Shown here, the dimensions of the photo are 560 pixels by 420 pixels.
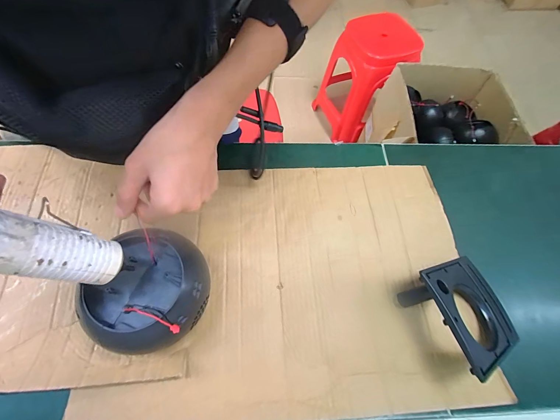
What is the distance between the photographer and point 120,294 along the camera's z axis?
28.4 cm

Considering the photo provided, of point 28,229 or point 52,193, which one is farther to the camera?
point 52,193

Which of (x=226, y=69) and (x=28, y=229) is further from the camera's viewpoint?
(x=226, y=69)

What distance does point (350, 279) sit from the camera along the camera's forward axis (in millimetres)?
382

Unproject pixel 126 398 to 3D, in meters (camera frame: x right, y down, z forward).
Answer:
(-0.175, 0.215, 0.313)

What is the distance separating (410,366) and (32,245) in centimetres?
39.8

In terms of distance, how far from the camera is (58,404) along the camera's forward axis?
0.305 meters

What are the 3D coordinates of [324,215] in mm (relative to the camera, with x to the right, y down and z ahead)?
(68, 9, 416)

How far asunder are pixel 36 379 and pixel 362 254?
41.3 centimetres

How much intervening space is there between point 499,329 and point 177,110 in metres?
0.439

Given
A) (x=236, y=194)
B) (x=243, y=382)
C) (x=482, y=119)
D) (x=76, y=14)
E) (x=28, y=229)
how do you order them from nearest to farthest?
(x=28, y=229)
(x=76, y=14)
(x=243, y=382)
(x=236, y=194)
(x=482, y=119)

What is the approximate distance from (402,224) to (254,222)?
0.737 feet

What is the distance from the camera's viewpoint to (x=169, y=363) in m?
0.315

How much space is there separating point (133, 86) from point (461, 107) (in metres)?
1.223

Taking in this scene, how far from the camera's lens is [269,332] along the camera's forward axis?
346mm

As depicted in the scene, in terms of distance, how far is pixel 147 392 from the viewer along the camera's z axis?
1.034ft

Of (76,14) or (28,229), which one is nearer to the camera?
(28,229)

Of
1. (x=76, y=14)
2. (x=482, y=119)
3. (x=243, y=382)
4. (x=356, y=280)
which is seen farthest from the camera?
(x=482, y=119)

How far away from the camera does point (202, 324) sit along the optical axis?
0.345m

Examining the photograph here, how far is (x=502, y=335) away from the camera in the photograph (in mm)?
331

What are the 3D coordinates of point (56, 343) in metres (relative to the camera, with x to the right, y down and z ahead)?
(-0.261, 0.156, 0.321)

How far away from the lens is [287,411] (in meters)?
0.306

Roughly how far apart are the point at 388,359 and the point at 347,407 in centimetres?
7.6
